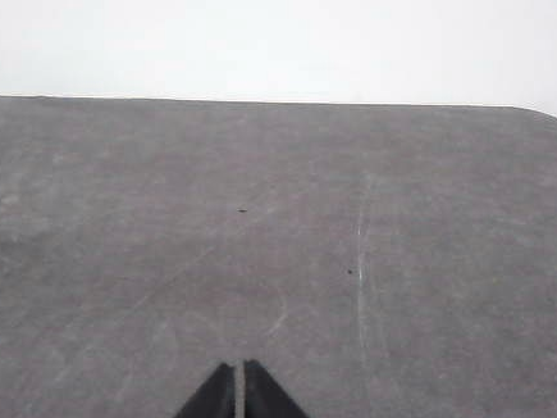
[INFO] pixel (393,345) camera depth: 33 centimeters
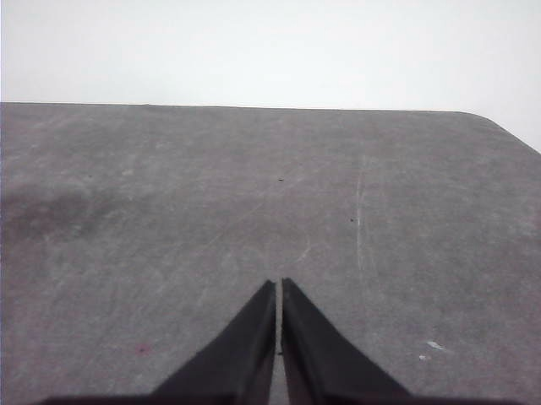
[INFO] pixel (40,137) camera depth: 55 centimeters
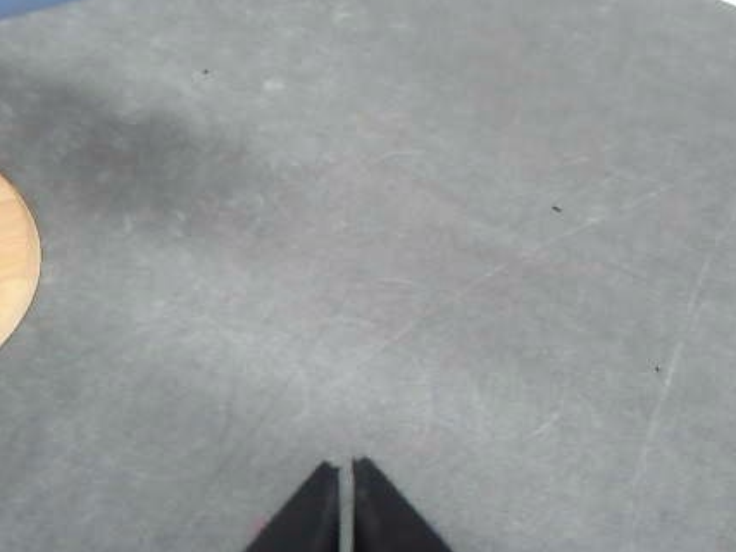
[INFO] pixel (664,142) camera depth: 53 centimeters
